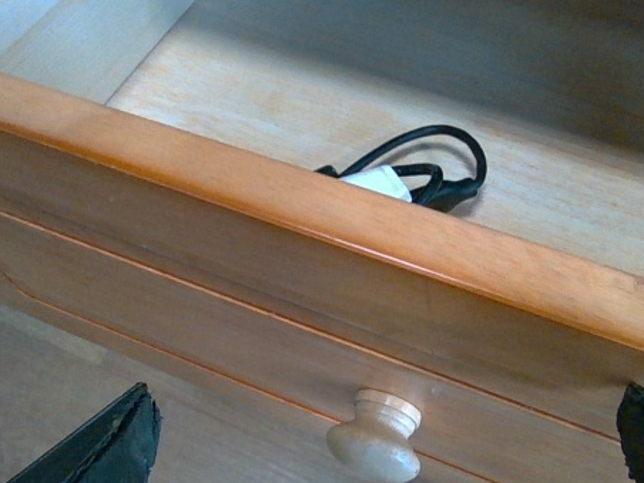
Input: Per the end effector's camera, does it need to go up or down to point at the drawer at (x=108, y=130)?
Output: up
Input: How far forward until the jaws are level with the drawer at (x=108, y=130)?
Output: about 37 millimetres
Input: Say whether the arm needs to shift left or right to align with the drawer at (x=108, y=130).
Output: left
